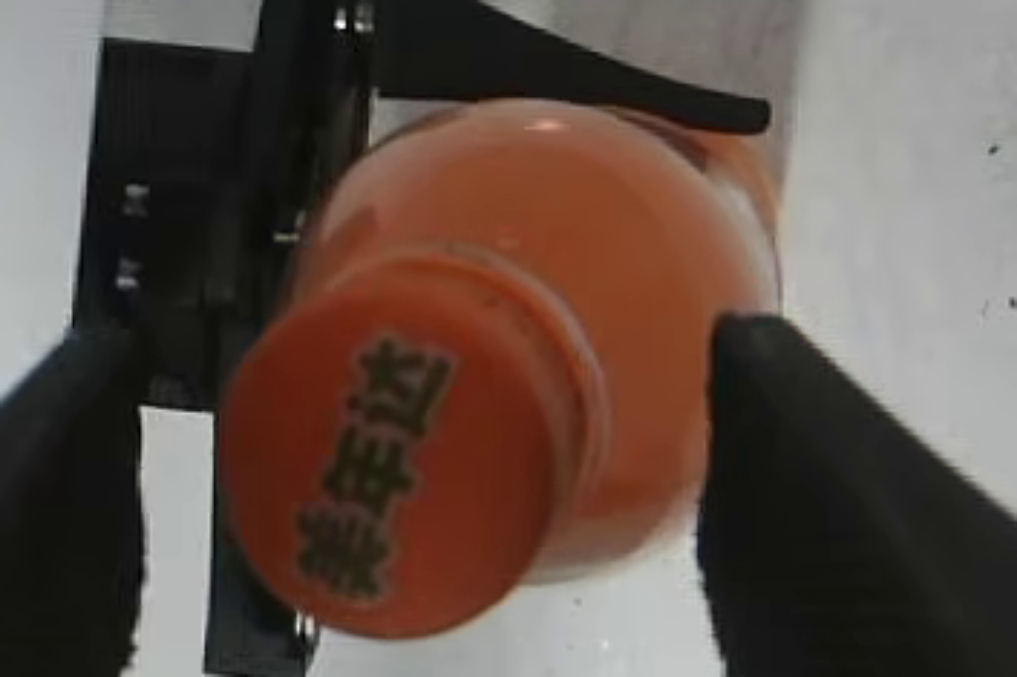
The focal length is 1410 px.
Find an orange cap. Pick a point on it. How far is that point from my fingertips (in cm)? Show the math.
Where the fingertips would meet: pixel (424, 433), depth: about 12.1 cm
Orange cap: pixel (410, 413), depth: about 11.5 cm
Ahead = object depth - fingertip depth = 11.5 - 12.1 = -0.6 cm
Right of the fingertips: about -0.1 cm
Down from the fingertips: about -0.3 cm
Distance = sqrt(ahead^2 + right^2 + down^2) = sqrt((-0.6)^2 + (-0.1)^2 + (-0.3)^2) = 0.7 cm
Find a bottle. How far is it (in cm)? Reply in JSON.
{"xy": [468, 407], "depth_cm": 11.5}
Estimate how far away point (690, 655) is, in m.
0.348
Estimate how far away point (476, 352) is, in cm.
11.5
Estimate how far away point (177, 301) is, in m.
0.232
